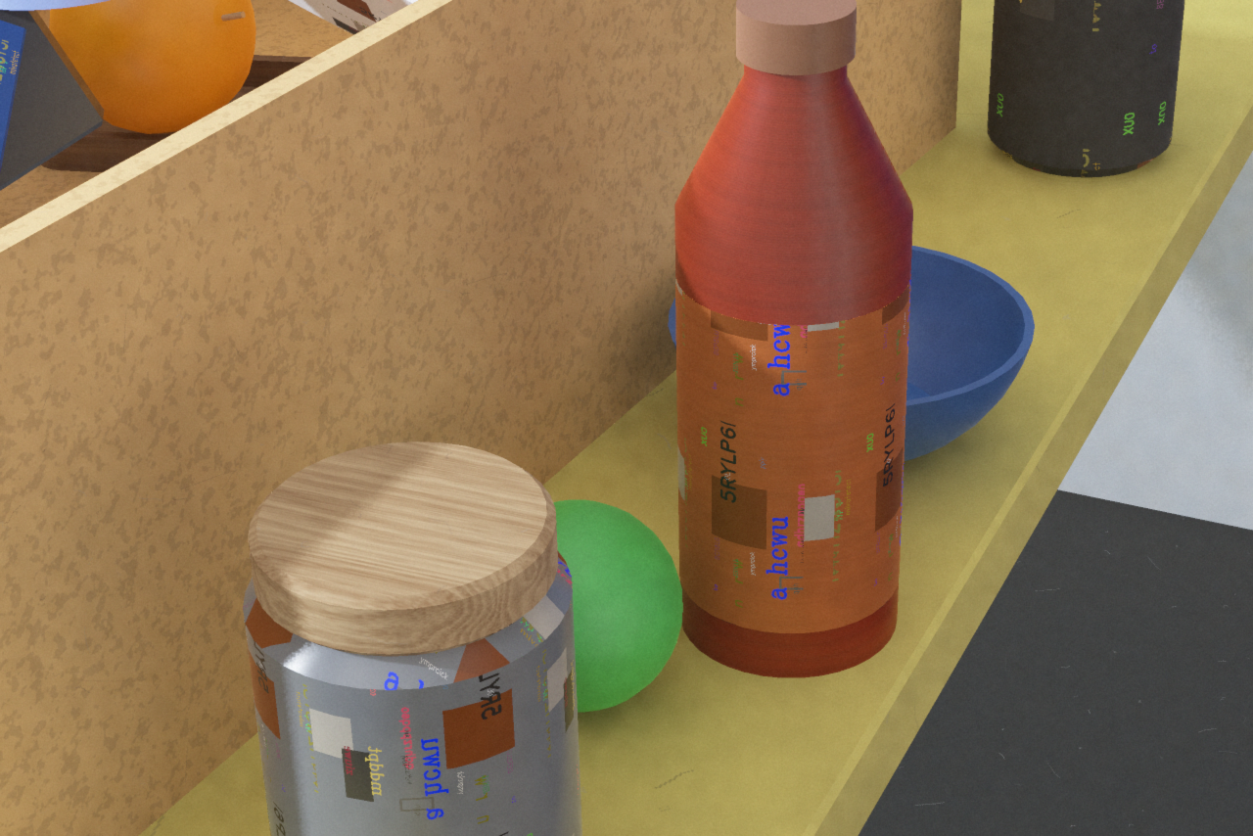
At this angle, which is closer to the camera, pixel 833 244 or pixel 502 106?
pixel 833 244

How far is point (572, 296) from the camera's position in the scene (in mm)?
746

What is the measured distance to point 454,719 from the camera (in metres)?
0.509

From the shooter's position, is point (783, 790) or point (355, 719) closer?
point (355, 719)

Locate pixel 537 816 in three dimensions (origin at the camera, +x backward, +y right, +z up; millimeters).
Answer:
(-535, -20, -88)

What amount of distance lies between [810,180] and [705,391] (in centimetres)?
6.6

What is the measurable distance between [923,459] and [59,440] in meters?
0.310

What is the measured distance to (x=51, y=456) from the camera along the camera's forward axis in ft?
1.808

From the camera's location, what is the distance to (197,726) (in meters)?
0.626

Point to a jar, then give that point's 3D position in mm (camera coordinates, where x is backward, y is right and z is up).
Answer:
(413, 648), at (-501, -44, -48)

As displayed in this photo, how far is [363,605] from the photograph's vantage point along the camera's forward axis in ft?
1.629

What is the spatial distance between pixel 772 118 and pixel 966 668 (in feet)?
5.225

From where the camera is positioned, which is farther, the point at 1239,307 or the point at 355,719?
the point at 1239,307

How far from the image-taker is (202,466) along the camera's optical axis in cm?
60.2

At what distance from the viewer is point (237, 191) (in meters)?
0.588

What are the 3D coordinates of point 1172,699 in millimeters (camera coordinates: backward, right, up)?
(-2099, 472, -243)

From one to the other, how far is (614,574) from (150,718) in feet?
0.402

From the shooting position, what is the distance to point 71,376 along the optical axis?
551mm
